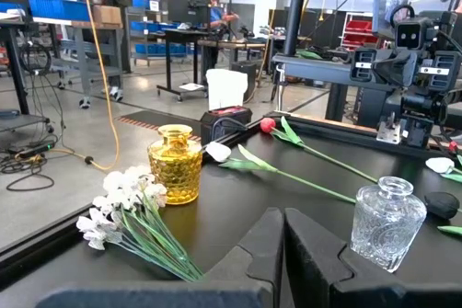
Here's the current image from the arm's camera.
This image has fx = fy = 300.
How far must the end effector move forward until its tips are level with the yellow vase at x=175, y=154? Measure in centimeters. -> 27.4 centimeters
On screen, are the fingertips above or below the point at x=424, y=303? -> above
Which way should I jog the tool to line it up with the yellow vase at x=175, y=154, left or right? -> left
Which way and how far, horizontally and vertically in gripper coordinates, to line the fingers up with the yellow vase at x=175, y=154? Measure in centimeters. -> left 11.7 centimeters, then down 6.1 centimeters
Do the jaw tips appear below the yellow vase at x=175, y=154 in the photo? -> yes
